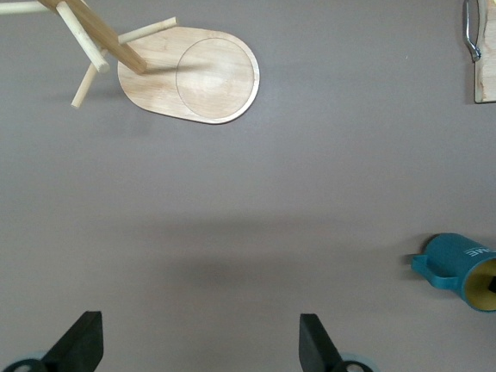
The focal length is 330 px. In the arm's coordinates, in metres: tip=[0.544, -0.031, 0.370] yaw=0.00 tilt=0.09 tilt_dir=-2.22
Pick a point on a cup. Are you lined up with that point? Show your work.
Cup: pixel (455, 263)
Going straight down, the gripper lands at: (229, 194)
Error right in the picture ≈ 0.310 m
Error up in the picture ≈ -0.086 m
Picture right, in the arm's axes = (cos(yaw), sin(yaw)) = (cos(0.00), sin(0.00)) = (1.000, 0.000)
Picture up, in the arm's axes = (-sin(yaw), cos(yaw)) = (0.000, 1.000)
Move = error right × picture right + error up × picture up = 0.310 × (1.000, 0.000) + (-0.086) × (0.000, 1.000) = (0.310, -0.086) m
Goal = tip + move = (0.544, -0.031) + (0.310, -0.086) = (0.854, -0.117) m
Distance to move = √(0.310² + (-0.086)²) = 0.322 m
Lined up (within 0.02 m)? 0.322 ≥ 0.02, so no
